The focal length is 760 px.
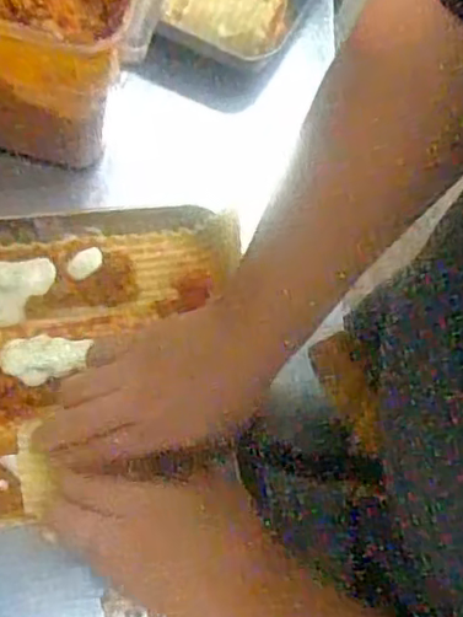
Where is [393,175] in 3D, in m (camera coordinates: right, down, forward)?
(0.081, -0.067, 0.414)

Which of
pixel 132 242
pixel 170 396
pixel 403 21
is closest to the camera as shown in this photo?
pixel 403 21

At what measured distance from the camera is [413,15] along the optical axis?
0.384 metres

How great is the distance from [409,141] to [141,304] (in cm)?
26.8

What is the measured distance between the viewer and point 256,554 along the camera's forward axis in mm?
438

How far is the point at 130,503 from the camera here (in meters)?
0.479

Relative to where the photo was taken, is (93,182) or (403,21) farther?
(93,182)

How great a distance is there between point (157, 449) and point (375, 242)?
18.4cm

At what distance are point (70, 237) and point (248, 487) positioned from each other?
0.267 m

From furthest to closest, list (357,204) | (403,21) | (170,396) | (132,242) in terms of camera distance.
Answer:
1. (132,242)
2. (170,396)
3. (357,204)
4. (403,21)

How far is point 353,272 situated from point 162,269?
0.759 feet

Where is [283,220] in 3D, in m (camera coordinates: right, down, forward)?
(0.027, -0.049, 0.444)

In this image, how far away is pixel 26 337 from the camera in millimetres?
572

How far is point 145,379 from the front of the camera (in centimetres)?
48.9

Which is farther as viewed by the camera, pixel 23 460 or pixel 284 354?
pixel 23 460

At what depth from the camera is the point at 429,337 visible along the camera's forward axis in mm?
403

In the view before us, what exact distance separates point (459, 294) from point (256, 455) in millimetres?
144

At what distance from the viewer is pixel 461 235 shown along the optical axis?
401 millimetres

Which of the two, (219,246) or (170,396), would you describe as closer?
(170,396)

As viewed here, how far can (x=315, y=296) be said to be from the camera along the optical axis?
44.0 cm

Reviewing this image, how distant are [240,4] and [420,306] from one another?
1.260 ft

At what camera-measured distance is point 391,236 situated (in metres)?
0.419

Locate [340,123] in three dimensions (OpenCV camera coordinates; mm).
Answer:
(54, -95, 415)
